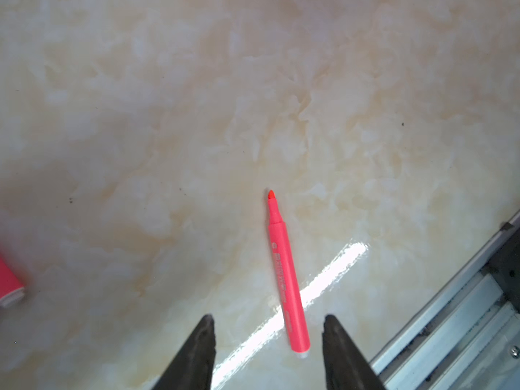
By how much, and which way, is the pink pen at x=289, y=292 off to the side of the gripper? Report lengths in metres. Leave out the unit. Use signs: + is right.
0.017
Along the direction of approach, how far does the pink pen at x=289, y=292 lie ahead of the tips? Report lengths in metres. Leave out the unit.
0.077
